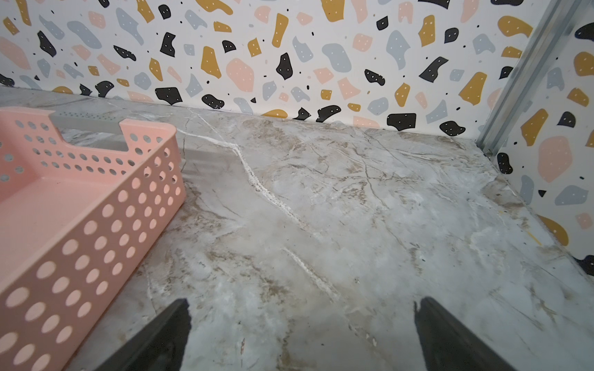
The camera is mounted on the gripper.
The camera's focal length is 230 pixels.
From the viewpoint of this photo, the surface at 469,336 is 7.0 centimeters away.
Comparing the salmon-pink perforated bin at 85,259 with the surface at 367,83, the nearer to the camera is the salmon-pink perforated bin at 85,259.
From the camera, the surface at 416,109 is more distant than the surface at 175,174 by 19.8 centimeters.
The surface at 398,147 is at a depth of 38.7 centimeters.
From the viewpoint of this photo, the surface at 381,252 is 23.5 centimeters away.
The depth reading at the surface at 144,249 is 21.9 centimeters.
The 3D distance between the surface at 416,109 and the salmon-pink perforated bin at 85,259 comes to 50.5 centimeters.
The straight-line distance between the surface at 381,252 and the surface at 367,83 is 31.8 centimeters.
